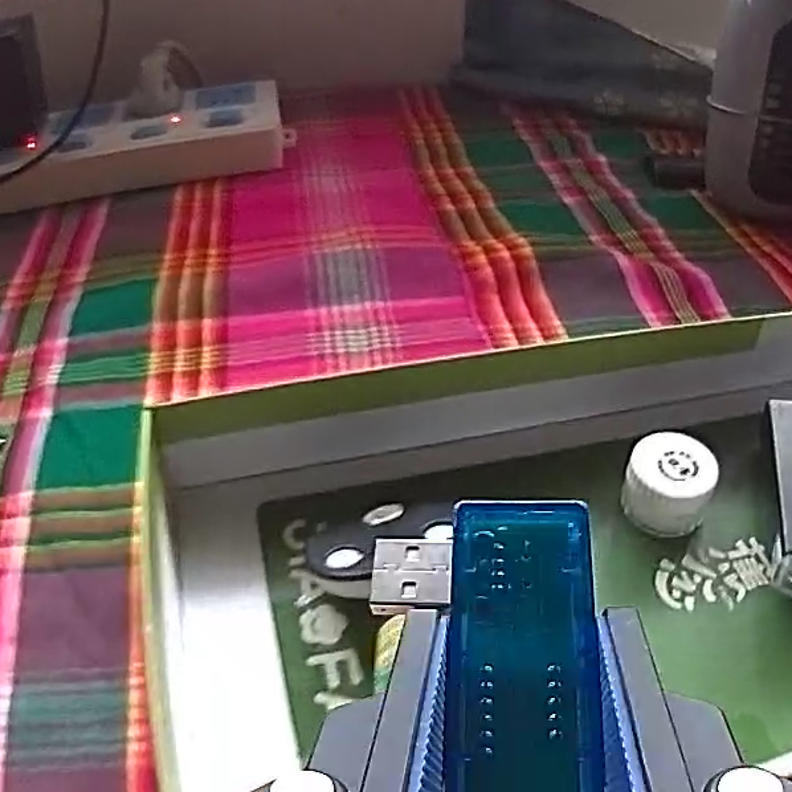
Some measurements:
<question>Suppose a cable pulls the white round cap at 669,480 and the white power strip at 72,154 toward the lens at the same speed. Does the white power strip at 72,154 arrive first?</question>
<answer>no</answer>
<question>Would the white power strip at 72,154 have to shift left in the image to move horizontally toward the translucent blue USB stick at 521,672?</question>
<answer>no</answer>
<question>Would a hand coming straight in from the left edge of the frame pass the white round cap at 669,480's horizontal position before reaching the translucent blue USB stick at 521,672's?</question>
<answer>no</answer>
<question>Coming at the white power strip at 72,154 from the same side as the white round cap at 669,480: is that the right or left in the camera image?</question>
<answer>right</answer>
<question>Starting at the camera, which would the arm touch after the longer straight move, the white round cap at 669,480 or the translucent blue USB stick at 521,672?</question>
<answer>the white round cap</answer>
<question>Turn the image a quarter turn anticlockwise: which of the translucent blue USB stick at 521,672 or the white power strip at 72,154 is then nearer the left-hand edge?</question>
<answer>the white power strip</answer>
